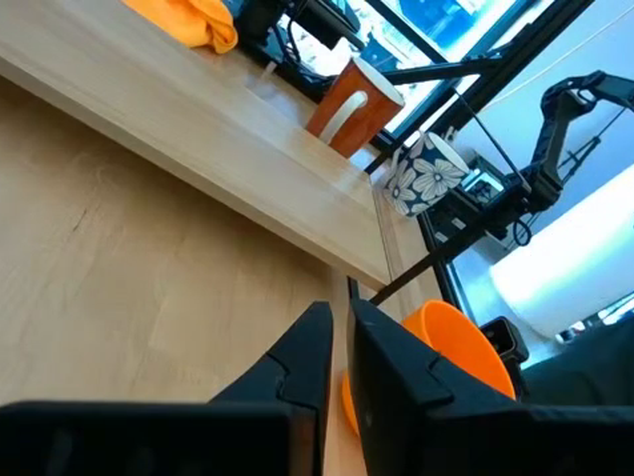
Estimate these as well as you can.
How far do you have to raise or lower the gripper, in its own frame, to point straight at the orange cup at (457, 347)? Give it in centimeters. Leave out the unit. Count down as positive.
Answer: 12.2
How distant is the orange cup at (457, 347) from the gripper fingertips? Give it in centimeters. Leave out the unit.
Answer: 23.6
